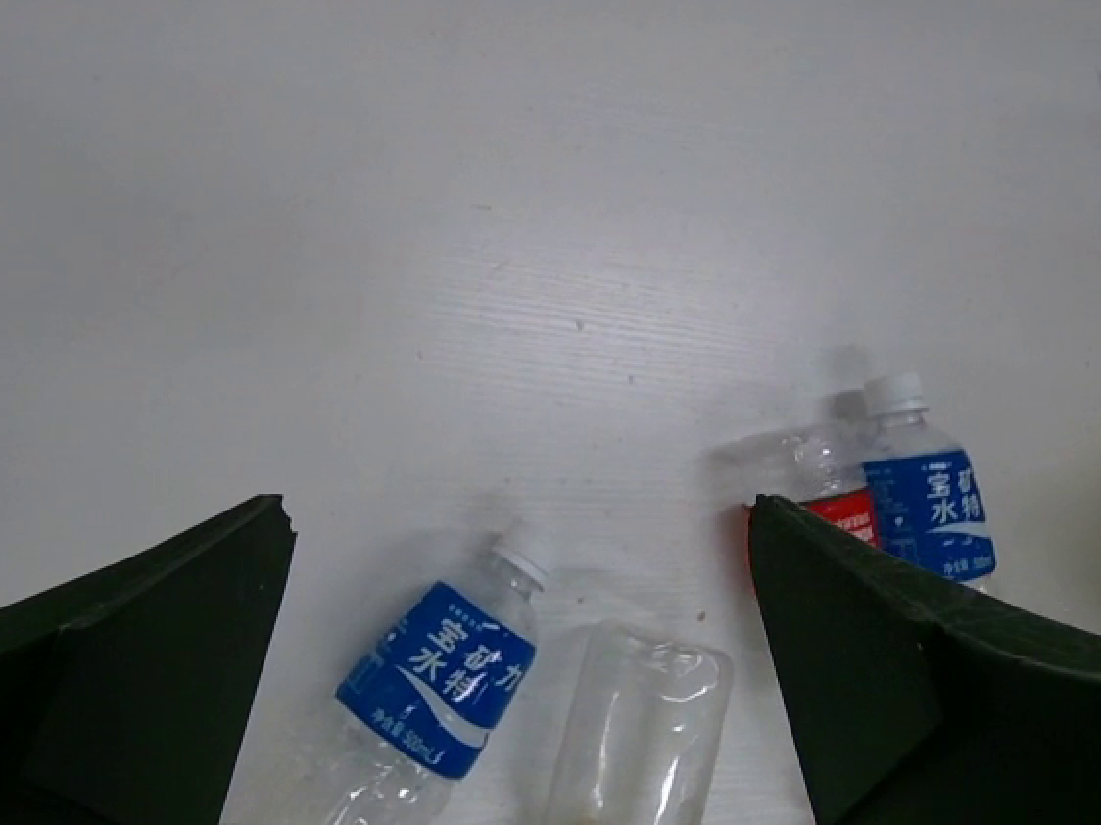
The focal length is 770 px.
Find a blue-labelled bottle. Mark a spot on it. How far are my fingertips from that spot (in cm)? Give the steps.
Where the fingertips would meet: at (516, 510), depth ≈ 14.9 cm
Blue-labelled bottle: at (426, 698), depth ≈ 32.6 cm
Ahead = object depth − fingertip depth = 32.6 − 14.9 = 17.7 cm
Right of the fingertips ≈ -4.5 cm
Down from the fingertips ≈ 10.0 cm
Straight-line distance = √(ahead² + right² + down²) = √(17.7² + (-4.5)² + 10.0²) = 20.8 cm
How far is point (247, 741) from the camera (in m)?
0.359
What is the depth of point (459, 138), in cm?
41.3
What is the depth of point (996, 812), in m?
0.068
